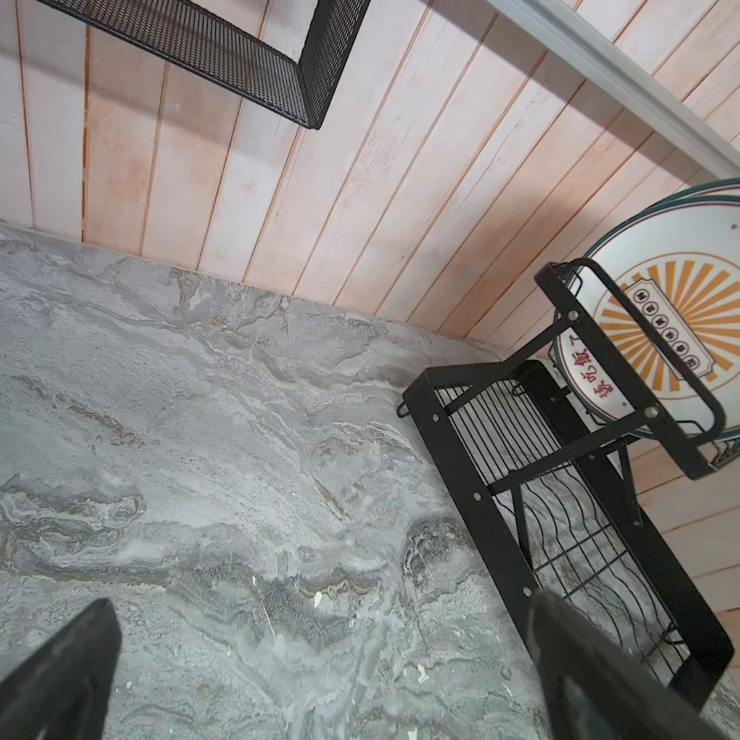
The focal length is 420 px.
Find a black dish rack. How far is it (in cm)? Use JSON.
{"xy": [543, 497], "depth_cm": 56.9}
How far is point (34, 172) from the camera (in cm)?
43.9
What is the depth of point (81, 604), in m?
0.304
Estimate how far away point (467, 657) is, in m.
0.414
